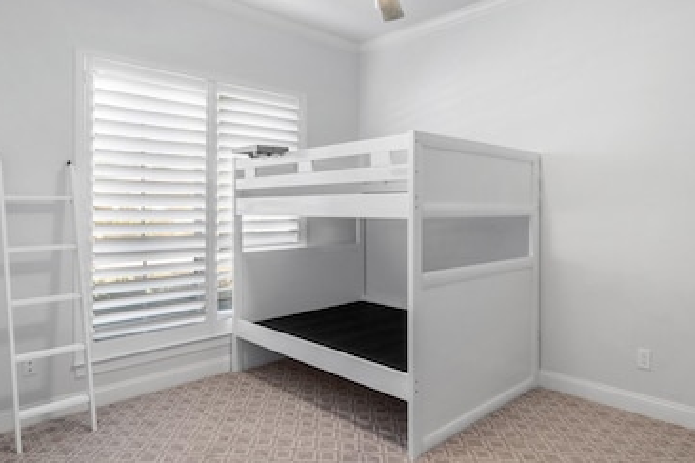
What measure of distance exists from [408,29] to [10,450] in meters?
3.77

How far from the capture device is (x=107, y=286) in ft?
10.8

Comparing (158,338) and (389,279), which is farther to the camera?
(389,279)

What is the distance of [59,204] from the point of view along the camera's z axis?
10.3 ft

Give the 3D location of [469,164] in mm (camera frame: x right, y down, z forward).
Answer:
(702, -381, 2763)

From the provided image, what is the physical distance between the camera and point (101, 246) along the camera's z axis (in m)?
3.24

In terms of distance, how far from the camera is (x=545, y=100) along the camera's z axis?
3.18 m

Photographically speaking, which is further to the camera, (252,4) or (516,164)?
(252,4)

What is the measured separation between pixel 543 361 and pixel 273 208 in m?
2.08

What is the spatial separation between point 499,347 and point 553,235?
0.84m

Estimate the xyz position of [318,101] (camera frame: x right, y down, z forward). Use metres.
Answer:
(-0.22, -1.12, 4.33)

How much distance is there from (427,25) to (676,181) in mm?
2250

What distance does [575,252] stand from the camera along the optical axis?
3.07 metres

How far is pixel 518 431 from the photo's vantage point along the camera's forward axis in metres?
2.68

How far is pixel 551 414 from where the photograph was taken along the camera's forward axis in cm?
286

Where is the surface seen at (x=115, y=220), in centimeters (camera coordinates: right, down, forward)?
(-141, -8, 327)

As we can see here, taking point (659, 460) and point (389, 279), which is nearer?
point (659, 460)

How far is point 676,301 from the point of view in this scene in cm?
263

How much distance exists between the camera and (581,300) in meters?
3.05

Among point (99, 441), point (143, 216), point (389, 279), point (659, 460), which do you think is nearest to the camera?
point (659, 460)

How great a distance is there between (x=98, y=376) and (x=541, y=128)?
3227mm

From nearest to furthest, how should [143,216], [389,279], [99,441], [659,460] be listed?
[659,460] < [99,441] < [143,216] < [389,279]

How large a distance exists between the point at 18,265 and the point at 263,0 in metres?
2.31
